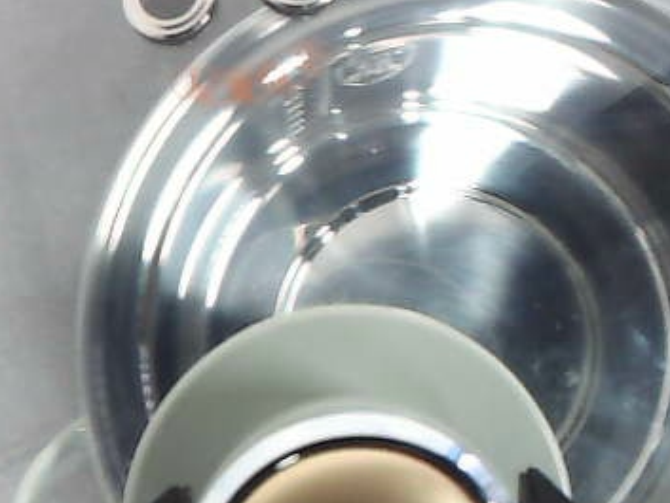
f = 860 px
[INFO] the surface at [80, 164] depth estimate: 0.414 m
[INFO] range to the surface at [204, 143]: 0.251 m
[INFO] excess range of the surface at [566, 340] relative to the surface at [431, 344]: 0.208 m
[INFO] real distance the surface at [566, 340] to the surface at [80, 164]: 0.237 m
